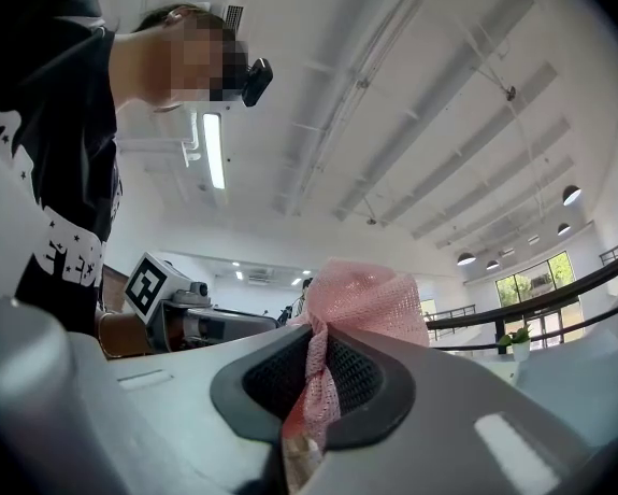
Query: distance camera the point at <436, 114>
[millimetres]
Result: Its depth is about 1584 mm.
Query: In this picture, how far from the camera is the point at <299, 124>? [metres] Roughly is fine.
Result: It's roughly 1.99 m from the lens.
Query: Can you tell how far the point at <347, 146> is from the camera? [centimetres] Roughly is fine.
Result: 246 cm, roughly.
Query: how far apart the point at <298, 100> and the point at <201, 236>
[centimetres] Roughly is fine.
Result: ~311 cm
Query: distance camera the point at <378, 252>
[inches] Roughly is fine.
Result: Roughly 174 in from the viewpoint.
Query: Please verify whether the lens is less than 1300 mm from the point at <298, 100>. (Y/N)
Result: N
